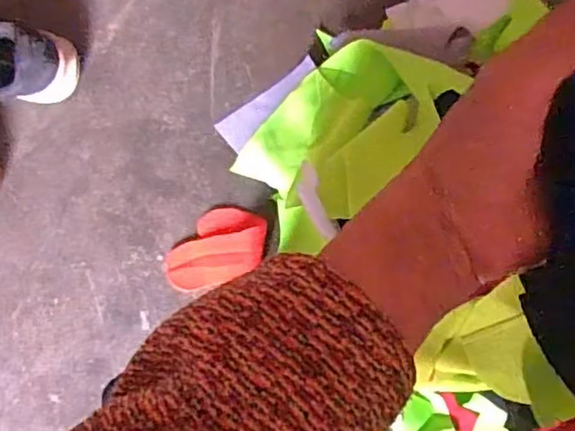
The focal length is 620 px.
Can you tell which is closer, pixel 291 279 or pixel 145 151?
pixel 291 279

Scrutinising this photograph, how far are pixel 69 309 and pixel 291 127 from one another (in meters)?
0.352

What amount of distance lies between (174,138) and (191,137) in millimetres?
21

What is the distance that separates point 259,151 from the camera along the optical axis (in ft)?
2.441

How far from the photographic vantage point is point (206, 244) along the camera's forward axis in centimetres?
74.0

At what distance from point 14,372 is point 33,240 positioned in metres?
0.166

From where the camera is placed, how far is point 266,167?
73.7cm

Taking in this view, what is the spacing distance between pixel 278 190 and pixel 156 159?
0.157 metres

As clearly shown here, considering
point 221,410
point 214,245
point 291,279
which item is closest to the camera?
point 221,410

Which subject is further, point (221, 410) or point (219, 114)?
point (219, 114)

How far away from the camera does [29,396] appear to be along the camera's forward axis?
737mm

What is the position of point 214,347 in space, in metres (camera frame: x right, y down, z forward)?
(-0.028, 0.051, 0.234)

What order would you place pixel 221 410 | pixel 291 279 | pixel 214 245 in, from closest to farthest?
pixel 221 410, pixel 291 279, pixel 214 245

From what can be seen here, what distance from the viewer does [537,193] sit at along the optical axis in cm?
24.4

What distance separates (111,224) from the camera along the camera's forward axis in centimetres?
75.7

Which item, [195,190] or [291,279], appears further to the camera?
[195,190]

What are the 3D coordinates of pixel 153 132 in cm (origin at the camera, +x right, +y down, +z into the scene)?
(-16.5, -10.0, 76.0)

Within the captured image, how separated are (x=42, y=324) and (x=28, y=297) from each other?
38mm

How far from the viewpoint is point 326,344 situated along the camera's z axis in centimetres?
22.9

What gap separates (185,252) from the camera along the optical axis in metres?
0.740

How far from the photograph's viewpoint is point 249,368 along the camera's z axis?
229 mm

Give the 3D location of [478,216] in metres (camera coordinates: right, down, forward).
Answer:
(0.073, 0.001, 0.245)

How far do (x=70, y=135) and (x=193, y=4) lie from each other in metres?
0.221
